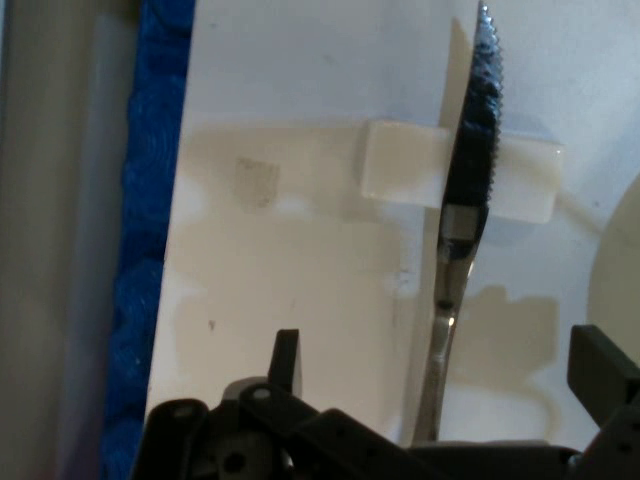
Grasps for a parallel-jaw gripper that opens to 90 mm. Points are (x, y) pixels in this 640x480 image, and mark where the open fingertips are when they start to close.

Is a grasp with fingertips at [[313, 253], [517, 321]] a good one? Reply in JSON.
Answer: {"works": false, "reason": "misses"}

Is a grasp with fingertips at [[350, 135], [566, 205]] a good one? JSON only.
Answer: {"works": true}

